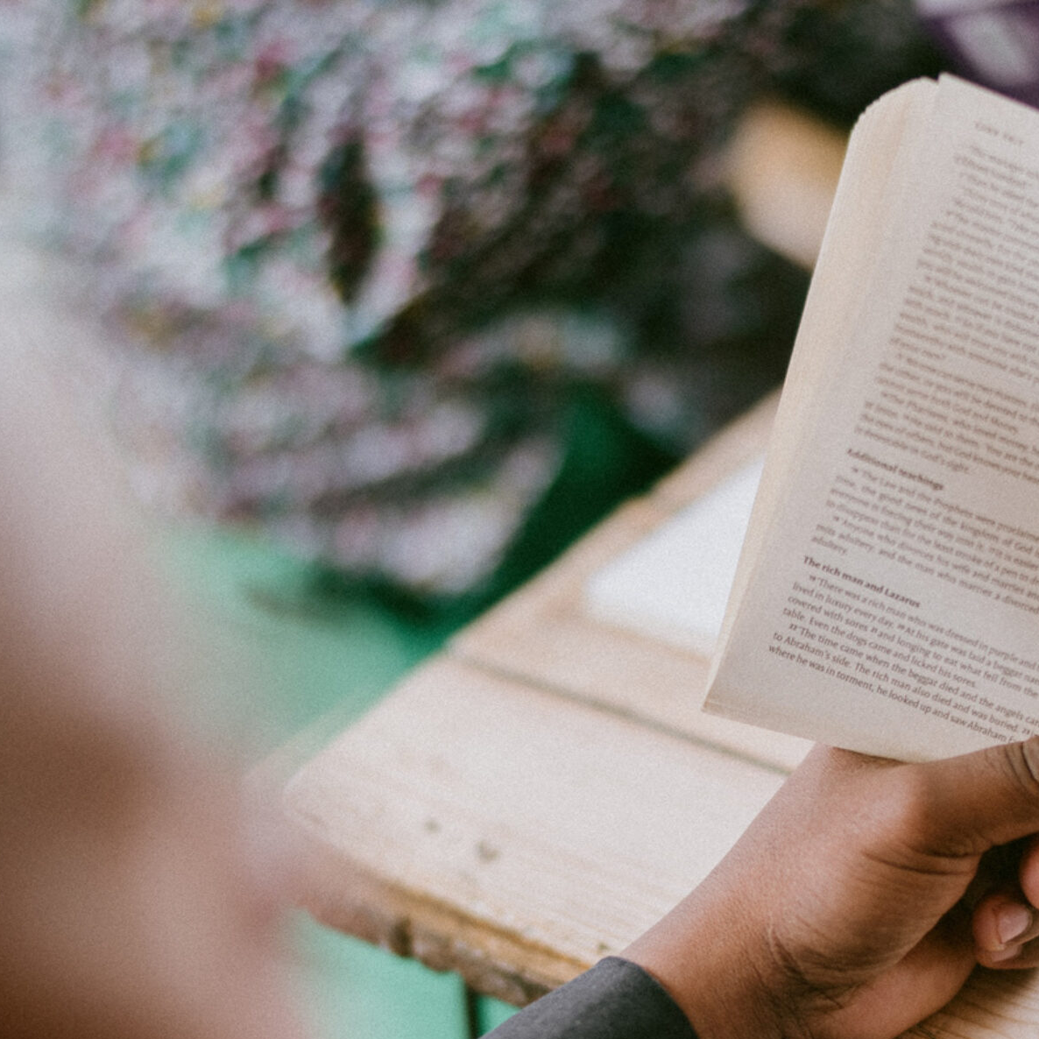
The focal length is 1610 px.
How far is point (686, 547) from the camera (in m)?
1.005
